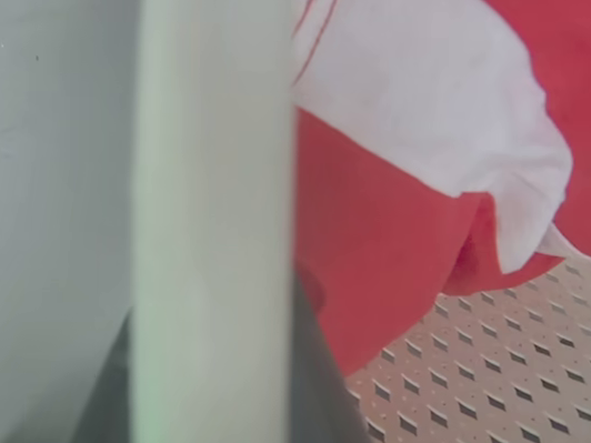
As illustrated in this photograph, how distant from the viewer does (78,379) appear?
0.394 metres

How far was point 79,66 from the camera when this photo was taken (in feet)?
1.022

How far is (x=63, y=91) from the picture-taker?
31.4 cm

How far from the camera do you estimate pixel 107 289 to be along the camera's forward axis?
0.374m

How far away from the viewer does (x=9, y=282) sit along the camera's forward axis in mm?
349

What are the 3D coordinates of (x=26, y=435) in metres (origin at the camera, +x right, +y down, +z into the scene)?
(-0.203, 0.163, 0.398)

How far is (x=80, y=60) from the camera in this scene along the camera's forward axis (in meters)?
0.310

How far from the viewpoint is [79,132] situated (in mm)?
326

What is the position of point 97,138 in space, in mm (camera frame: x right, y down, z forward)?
(-125, -52, 330)

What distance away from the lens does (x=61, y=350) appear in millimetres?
381

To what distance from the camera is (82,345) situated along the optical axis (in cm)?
38.5
